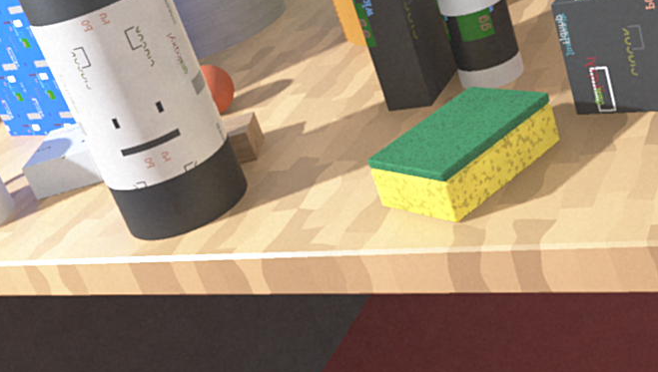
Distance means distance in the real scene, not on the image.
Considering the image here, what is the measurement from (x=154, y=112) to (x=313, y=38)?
0.36 meters

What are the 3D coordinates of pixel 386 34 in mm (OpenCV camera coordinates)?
(40, -105, 662)

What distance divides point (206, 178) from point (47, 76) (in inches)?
12.71

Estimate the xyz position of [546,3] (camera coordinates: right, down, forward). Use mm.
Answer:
(179, -150, 789)

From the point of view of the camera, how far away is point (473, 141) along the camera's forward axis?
52.9 centimetres

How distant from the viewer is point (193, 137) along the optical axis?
609 millimetres

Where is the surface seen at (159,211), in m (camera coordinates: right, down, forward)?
(-0.110, 0.017, 0.618)

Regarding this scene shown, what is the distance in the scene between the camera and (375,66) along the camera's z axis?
67.9 centimetres

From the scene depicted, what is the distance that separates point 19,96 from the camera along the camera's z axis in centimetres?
91.7

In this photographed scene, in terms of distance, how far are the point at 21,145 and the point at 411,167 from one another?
0.53 metres

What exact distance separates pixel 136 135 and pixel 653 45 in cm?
31.0

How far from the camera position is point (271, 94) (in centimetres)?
81.6

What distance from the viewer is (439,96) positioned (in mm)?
690

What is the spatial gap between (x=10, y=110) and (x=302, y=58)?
0.982 feet

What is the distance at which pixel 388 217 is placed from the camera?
1.816 ft

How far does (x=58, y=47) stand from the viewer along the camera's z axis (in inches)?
22.64

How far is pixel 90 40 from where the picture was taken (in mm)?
567
